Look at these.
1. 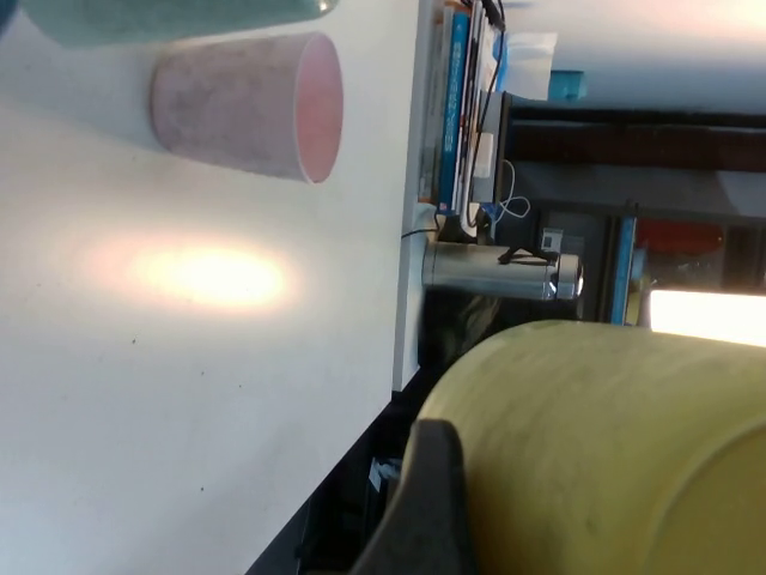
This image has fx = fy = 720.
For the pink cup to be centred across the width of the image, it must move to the right.
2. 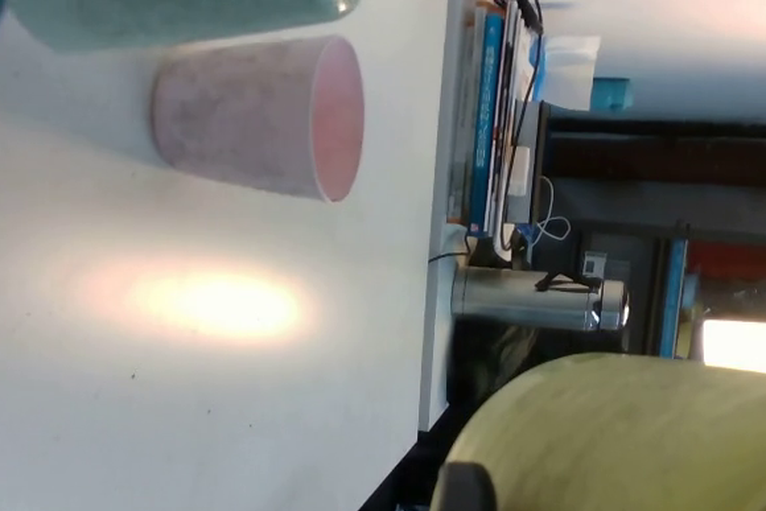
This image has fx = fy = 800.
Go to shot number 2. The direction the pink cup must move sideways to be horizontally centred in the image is right.
